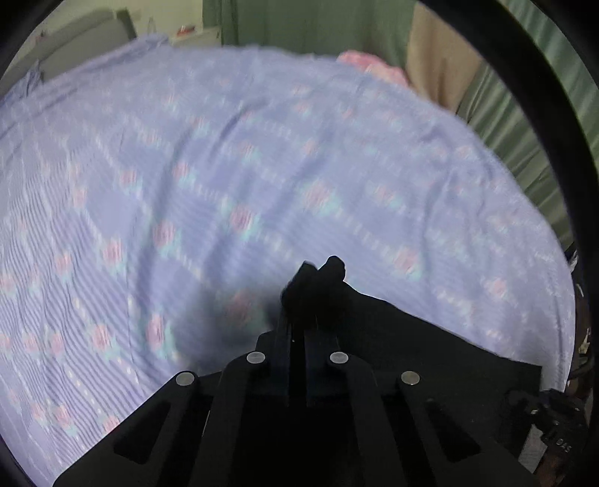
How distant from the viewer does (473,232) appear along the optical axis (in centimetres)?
20.6

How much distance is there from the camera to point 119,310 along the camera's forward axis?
0.422 ft

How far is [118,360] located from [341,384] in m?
0.15

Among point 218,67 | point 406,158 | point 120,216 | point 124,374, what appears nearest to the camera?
point 124,374

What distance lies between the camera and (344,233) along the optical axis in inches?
6.96

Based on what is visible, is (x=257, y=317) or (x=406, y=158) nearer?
(x=257, y=317)

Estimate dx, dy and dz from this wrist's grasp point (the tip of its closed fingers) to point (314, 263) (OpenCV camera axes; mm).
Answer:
(13, -27, 33)

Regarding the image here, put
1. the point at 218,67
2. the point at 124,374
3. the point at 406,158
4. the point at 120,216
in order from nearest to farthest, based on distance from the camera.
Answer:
1. the point at 124,374
2. the point at 120,216
3. the point at 406,158
4. the point at 218,67

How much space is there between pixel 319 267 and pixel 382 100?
0.30 m

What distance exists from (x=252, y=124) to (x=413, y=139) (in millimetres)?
210

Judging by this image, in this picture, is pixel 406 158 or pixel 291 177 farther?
pixel 406 158

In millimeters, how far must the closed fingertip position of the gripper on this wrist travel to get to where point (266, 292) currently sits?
30

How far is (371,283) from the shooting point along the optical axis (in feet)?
0.54

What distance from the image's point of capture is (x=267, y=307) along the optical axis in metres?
0.15

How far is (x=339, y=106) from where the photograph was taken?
260mm

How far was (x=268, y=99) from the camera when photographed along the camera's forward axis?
0.810ft

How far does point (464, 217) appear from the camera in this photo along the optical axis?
0.697 ft

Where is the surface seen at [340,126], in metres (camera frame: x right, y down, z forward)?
(0.052, -0.149, 0.238)

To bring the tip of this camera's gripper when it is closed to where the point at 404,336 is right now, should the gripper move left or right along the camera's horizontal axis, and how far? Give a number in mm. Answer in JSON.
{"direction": "right", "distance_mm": 76}

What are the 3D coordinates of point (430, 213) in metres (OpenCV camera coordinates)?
(0.136, -0.040, 0.203)

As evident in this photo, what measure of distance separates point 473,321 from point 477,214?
5.56 inches

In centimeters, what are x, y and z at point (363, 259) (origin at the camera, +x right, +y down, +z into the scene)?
(5.1, 0.5, 17.0)

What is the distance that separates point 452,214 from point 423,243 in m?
0.07

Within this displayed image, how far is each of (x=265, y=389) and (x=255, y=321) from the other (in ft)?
0.25

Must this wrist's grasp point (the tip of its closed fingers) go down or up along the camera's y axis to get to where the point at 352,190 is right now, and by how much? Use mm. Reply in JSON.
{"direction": "up", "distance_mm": 90}

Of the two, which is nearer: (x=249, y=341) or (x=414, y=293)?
(x=249, y=341)

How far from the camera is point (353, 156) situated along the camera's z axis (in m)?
0.22
